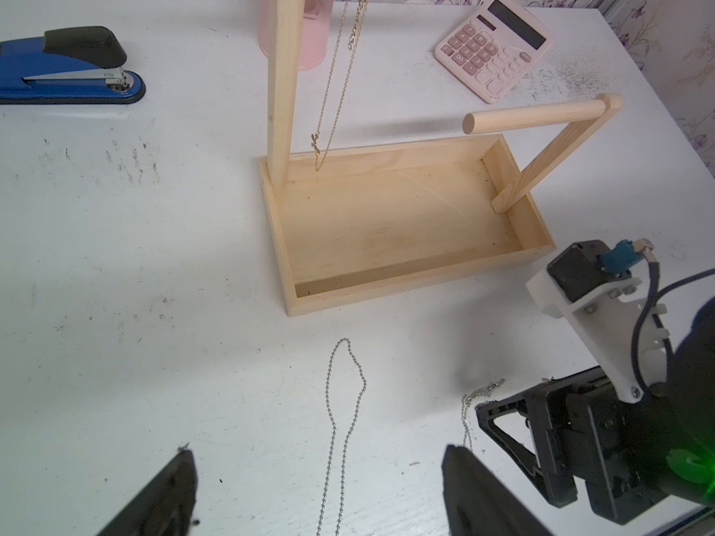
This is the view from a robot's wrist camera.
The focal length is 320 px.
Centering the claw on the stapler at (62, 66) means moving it 257 millimetres left and 123 millimetres up.
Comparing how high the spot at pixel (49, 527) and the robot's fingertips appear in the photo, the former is lower.
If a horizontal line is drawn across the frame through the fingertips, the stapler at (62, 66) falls above it.
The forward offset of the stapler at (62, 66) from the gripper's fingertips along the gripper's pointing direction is 307 millimetres.
